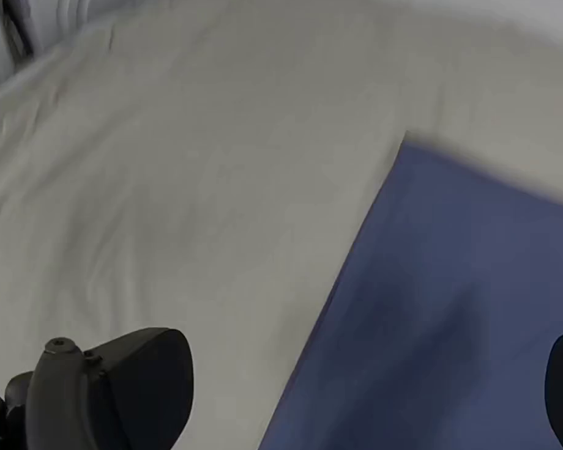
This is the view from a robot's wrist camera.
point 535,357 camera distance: 22.9 cm
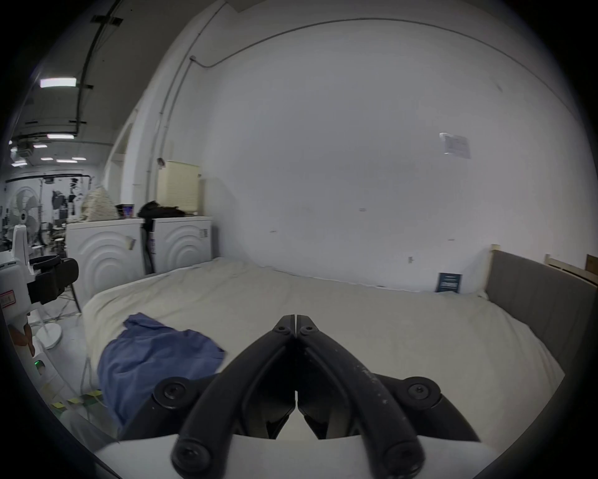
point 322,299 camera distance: 80.1 cm
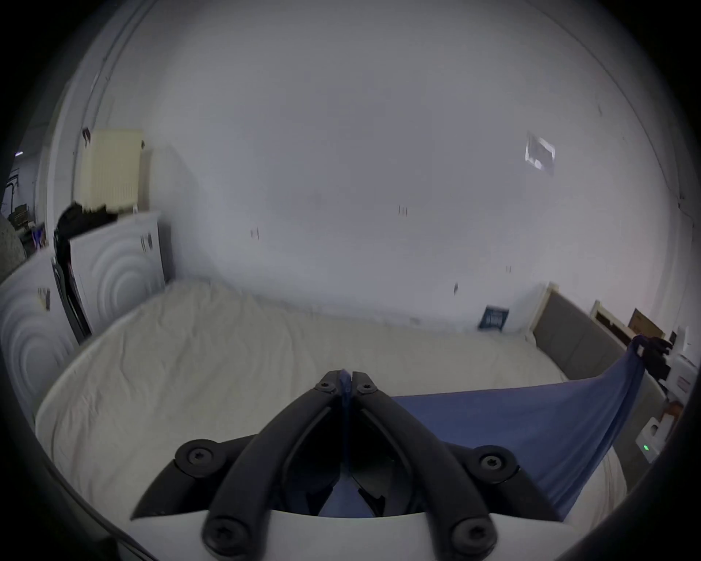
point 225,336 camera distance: 60.0 cm
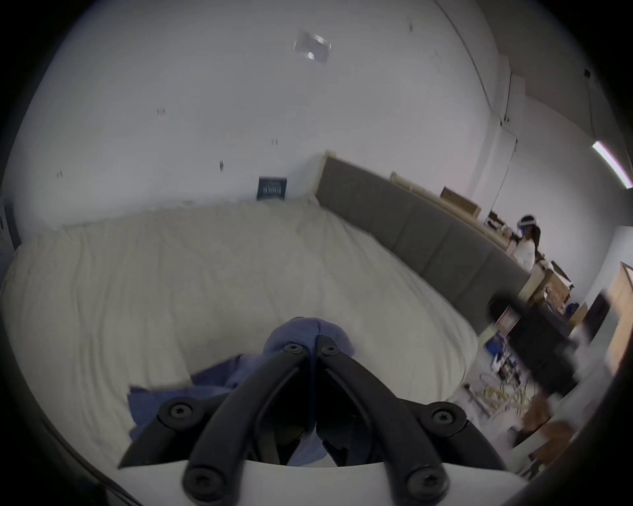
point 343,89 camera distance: 86.2 cm
